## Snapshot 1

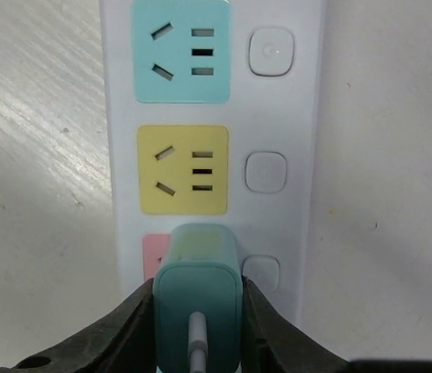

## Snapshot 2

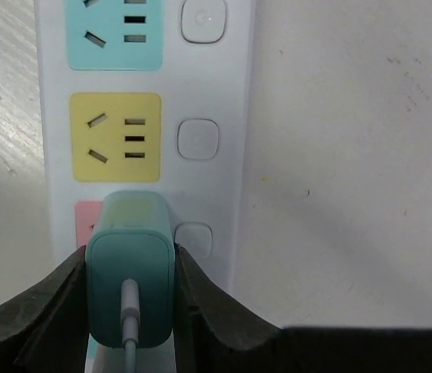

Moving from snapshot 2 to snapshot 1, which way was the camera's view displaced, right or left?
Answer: left
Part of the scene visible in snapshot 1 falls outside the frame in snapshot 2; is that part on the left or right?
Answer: left
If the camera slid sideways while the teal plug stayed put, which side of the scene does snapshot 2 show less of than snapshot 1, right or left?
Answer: left
